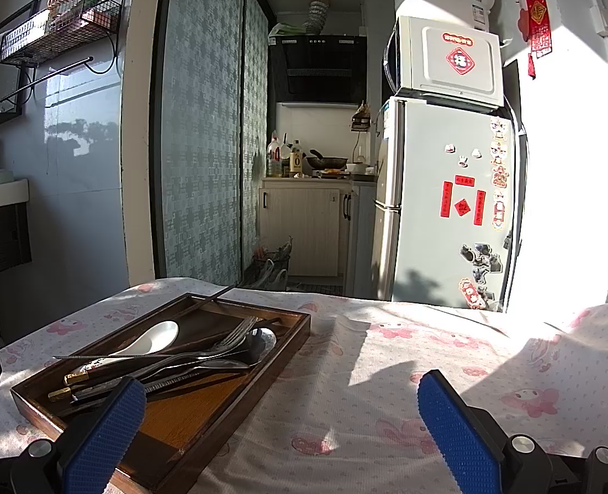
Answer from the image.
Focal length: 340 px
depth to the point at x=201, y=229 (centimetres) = 134.7
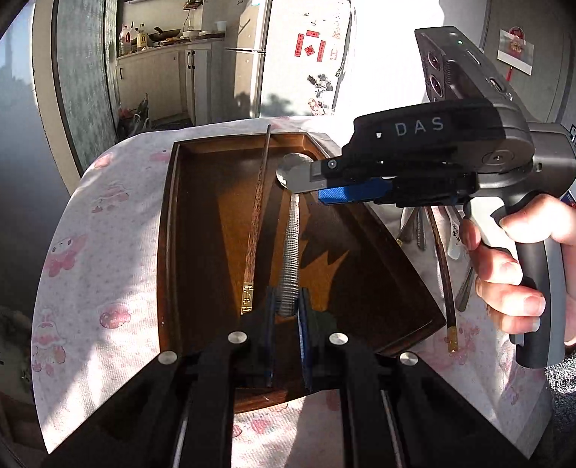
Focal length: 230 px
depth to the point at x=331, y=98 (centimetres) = 89.3
